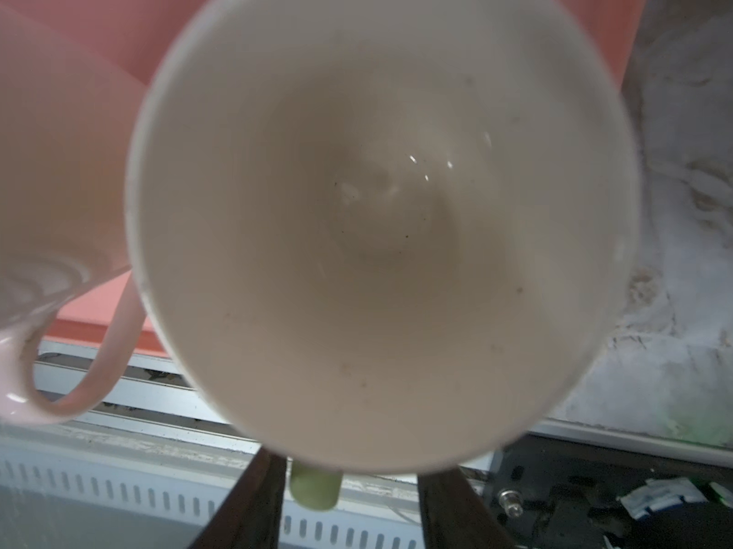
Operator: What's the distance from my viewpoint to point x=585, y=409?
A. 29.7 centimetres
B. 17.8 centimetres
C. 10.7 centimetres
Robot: B
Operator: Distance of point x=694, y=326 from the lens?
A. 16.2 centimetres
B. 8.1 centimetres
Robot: A
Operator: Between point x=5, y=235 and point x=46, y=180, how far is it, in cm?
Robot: 1.4 centimetres
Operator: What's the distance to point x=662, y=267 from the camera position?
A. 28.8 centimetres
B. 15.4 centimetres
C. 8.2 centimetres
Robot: B
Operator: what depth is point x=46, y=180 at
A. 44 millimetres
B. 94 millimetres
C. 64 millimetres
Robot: C
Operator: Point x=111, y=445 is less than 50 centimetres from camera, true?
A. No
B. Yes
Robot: B
